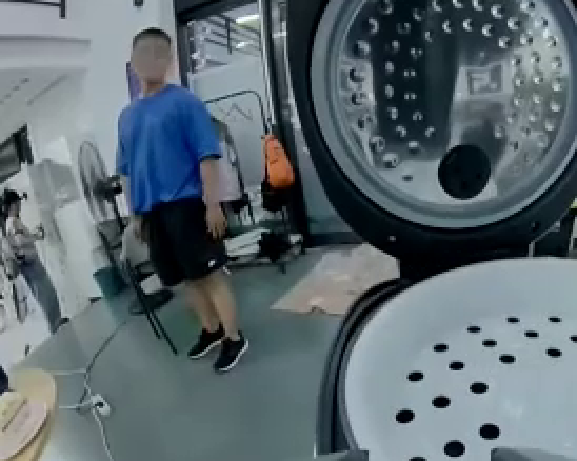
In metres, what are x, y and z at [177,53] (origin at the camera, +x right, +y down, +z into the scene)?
(-1.150, -1.693, 3.175)

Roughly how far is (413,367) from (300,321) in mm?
1947

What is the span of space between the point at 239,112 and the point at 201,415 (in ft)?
7.90

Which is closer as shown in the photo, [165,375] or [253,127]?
[165,375]

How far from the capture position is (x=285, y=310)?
2.19m

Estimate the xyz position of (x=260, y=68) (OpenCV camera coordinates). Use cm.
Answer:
(-32.2, -144.8, 296.3)

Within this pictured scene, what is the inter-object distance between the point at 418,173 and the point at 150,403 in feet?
6.21

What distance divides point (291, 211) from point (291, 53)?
3.04 metres

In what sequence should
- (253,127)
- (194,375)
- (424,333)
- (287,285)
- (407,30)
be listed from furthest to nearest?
(253,127)
(287,285)
(194,375)
(407,30)
(424,333)

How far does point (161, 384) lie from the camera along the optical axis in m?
1.77

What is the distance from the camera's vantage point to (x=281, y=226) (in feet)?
10.56

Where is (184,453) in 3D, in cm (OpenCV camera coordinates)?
(-53.1, 91.9, 125.5)

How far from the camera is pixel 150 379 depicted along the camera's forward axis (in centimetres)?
183.5

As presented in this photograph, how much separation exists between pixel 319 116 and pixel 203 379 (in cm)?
178.2

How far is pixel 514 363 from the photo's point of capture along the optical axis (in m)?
0.12

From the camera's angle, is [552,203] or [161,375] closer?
[552,203]

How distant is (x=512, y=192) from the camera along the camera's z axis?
230 millimetres

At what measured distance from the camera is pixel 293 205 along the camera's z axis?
3.23 metres

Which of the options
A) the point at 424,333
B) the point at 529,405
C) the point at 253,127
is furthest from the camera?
the point at 253,127

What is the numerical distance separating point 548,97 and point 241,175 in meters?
3.10

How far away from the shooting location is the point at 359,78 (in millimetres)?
224

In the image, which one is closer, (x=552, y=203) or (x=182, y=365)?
(x=552, y=203)

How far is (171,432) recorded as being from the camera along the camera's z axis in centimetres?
139.2
